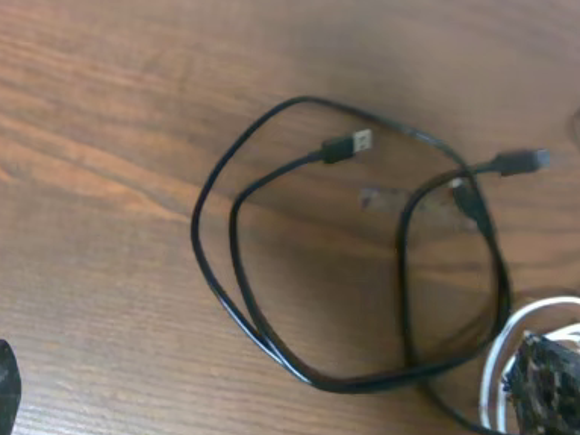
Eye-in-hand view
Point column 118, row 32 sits 31.5 centimetres from the camera.
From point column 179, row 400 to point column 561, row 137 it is 32.0 centimetres.
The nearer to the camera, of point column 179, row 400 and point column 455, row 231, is point column 179, row 400.
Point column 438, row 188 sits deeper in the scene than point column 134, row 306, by 6.3 centimetres.
